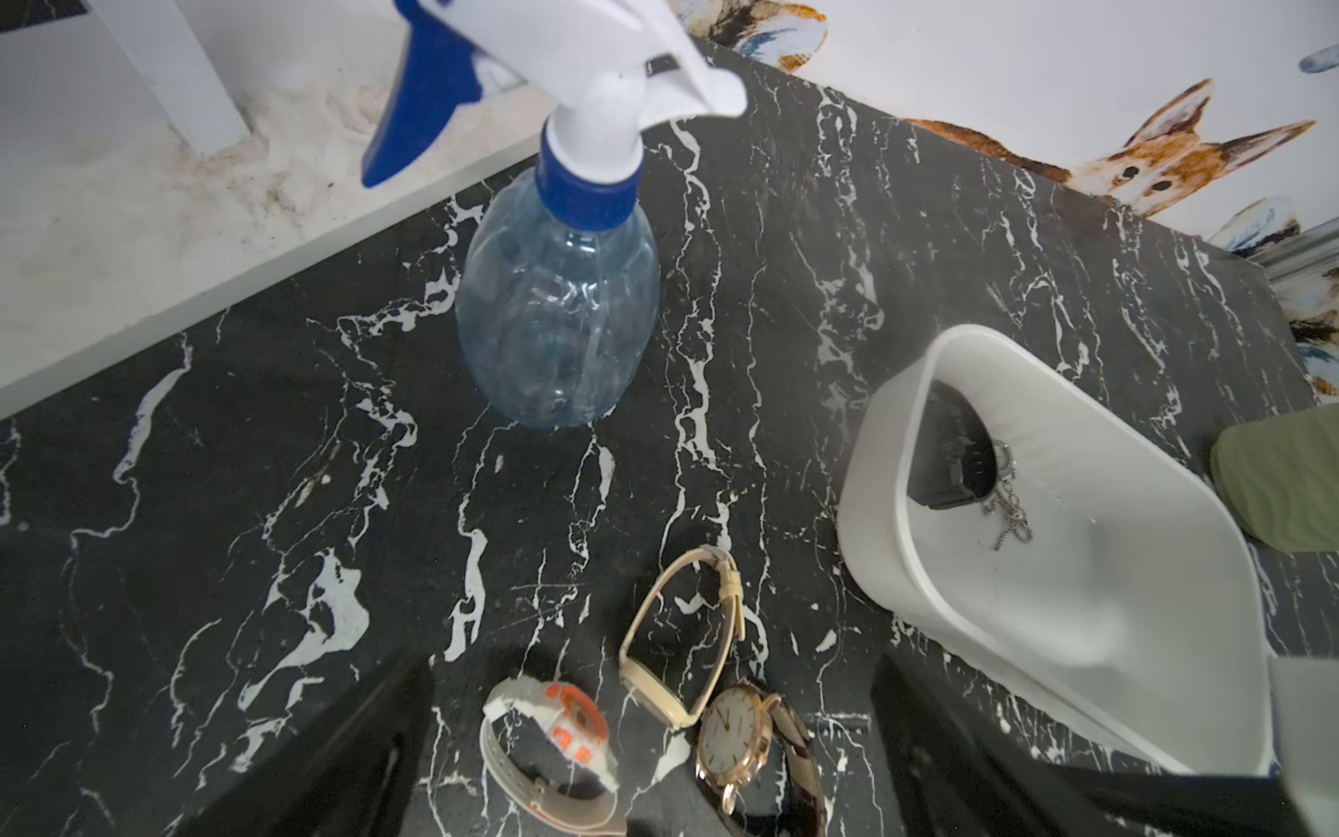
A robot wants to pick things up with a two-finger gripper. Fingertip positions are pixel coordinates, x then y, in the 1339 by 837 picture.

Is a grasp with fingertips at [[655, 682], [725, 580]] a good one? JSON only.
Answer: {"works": false, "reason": "too_narrow"}

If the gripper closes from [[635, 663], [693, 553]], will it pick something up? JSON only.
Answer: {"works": false, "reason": "too_narrow"}

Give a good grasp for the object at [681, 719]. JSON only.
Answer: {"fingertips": [[592, 649], [749, 621]]}

